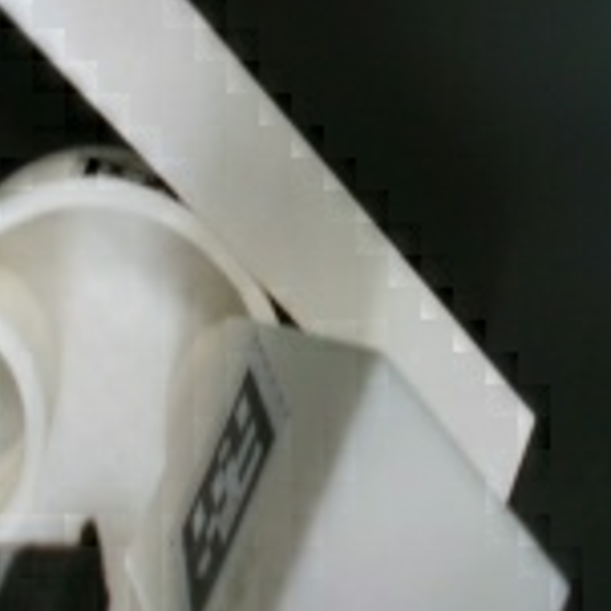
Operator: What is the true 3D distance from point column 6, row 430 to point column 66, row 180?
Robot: Approximately 4.4 cm.
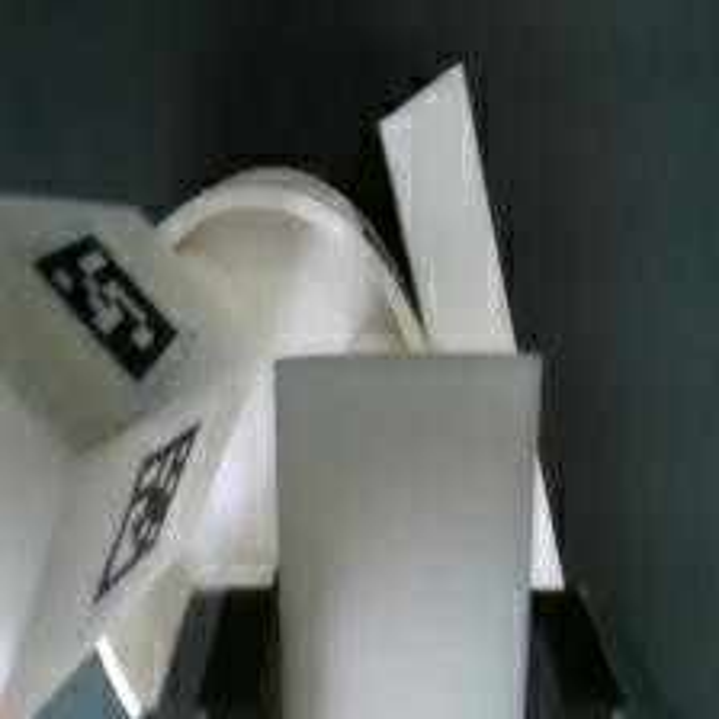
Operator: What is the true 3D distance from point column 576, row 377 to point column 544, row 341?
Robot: Approximately 1.3 cm.
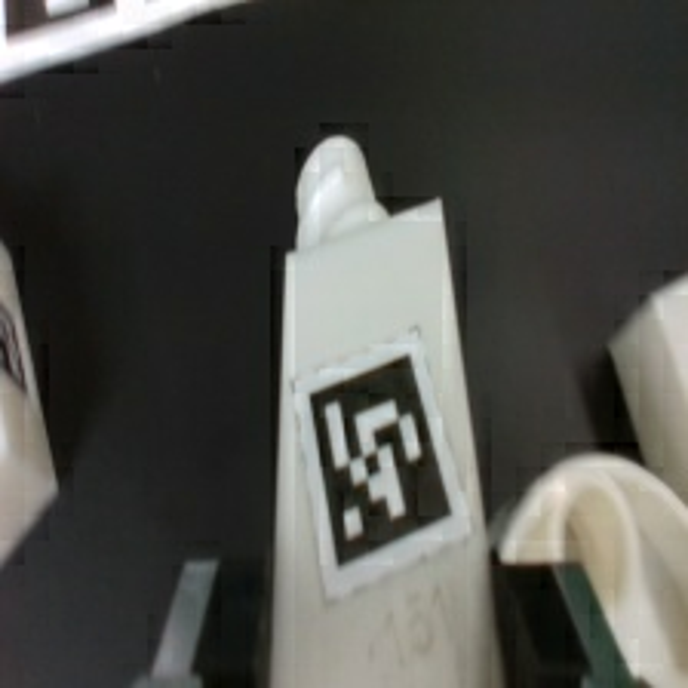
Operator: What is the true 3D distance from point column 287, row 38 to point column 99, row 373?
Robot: Approximately 12.2 cm.
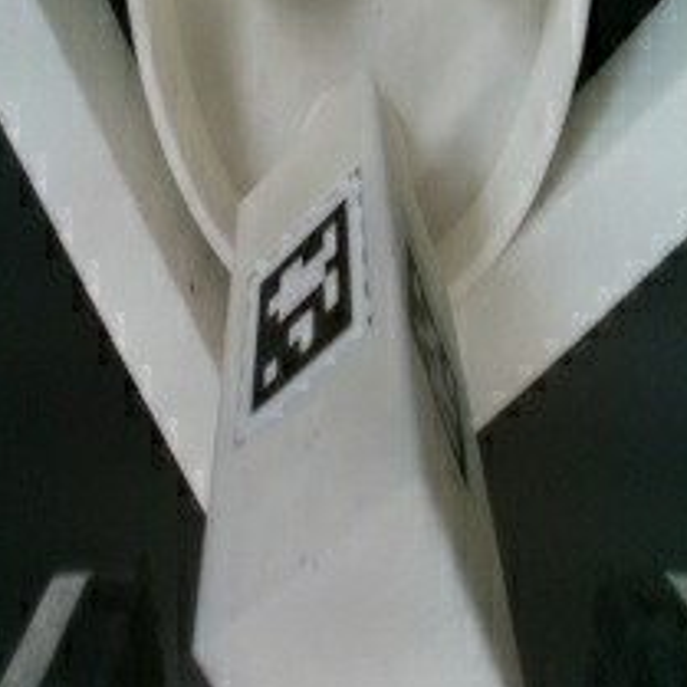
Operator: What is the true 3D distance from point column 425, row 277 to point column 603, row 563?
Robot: Approximately 11.5 cm.
